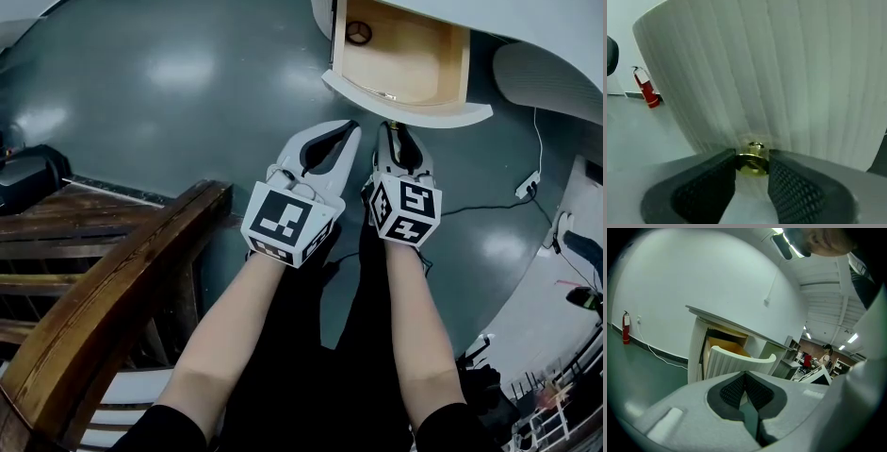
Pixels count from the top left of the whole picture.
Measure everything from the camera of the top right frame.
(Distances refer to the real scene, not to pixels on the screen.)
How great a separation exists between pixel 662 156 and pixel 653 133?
306 millimetres

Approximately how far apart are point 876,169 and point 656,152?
1.303 m

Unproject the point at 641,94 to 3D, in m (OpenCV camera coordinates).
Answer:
(-1.325, -0.165, 1.728)

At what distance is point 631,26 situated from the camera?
111.1cm

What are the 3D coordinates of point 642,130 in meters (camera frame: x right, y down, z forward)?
(-0.938, 0.196, 1.273)

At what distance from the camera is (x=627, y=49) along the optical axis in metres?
1.323

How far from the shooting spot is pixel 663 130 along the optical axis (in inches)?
47.79

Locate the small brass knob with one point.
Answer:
(753, 158)

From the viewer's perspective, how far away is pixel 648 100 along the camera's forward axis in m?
1.494

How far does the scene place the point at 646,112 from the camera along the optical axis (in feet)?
4.881

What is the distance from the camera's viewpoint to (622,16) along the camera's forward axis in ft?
3.532

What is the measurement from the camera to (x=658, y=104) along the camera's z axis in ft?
5.136

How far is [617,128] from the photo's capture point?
1.381 m
